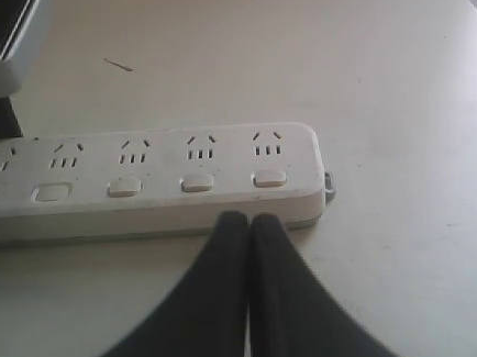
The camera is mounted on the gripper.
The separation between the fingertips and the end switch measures 16.9 cm.
